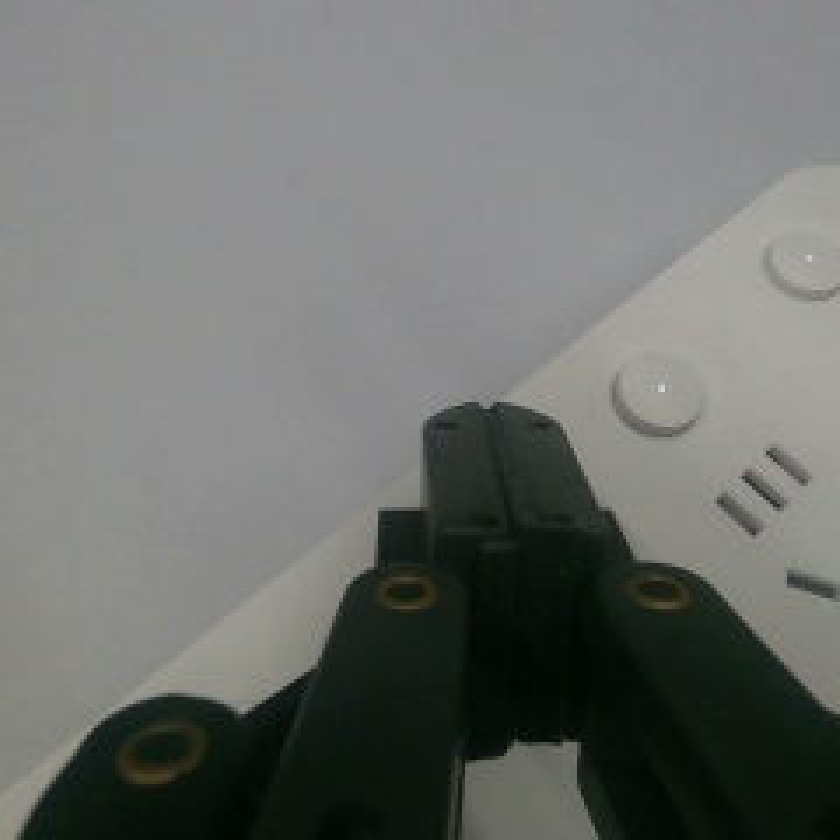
<question>Would turning the camera left reduce the error in centring the power strip?</question>
<answer>no</answer>
<question>If one person said the power strip is left of the round button seen at <656, 393> and another said the round button seen at <656, 393> is left of the power strip, which claim would be wrong, the second claim or the first claim?</question>
<answer>the first claim</answer>
